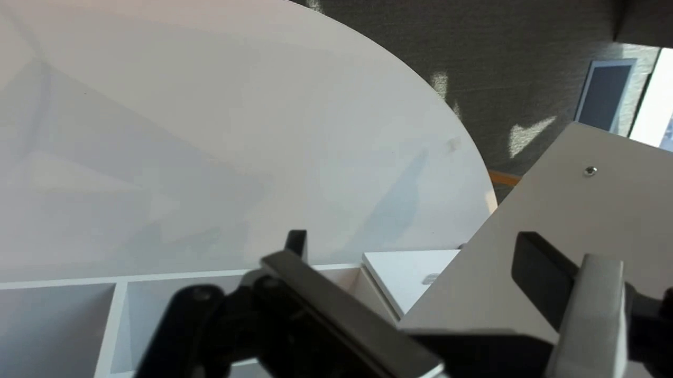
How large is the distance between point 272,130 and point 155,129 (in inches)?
4.50

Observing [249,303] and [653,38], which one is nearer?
[249,303]

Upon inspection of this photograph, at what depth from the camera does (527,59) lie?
4.770 ft

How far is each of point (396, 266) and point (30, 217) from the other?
14.66 inches

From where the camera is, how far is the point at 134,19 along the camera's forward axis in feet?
1.099

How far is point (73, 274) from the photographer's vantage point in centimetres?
41.2

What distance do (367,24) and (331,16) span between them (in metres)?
0.118

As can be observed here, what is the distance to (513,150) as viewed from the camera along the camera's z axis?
64.76 inches

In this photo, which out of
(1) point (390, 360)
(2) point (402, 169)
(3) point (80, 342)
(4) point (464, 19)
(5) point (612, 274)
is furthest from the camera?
(4) point (464, 19)

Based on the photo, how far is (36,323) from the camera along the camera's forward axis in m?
0.348

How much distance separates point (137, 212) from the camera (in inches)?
16.06

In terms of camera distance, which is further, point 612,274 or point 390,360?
point 612,274

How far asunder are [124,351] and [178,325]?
307 mm

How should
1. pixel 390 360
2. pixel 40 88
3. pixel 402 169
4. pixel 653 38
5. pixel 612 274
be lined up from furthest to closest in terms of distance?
1. pixel 653 38
2. pixel 402 169
3. pixel 40 88
4. pixel 612 274
5. pixel 390 360

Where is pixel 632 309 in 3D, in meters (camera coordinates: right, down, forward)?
(0.073, 0.030, 0.095)

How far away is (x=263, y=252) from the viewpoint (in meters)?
0.479

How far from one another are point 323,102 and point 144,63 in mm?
176

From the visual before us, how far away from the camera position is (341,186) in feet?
1.563

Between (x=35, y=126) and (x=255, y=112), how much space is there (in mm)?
193

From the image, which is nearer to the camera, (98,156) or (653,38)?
(98,156)

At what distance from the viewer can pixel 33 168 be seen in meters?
0.359

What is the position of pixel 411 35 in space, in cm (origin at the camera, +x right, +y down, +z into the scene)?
(23.9, -49.5, 124.5)

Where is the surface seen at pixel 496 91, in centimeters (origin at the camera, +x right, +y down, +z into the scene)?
(60.7, -37.0, 147.0)
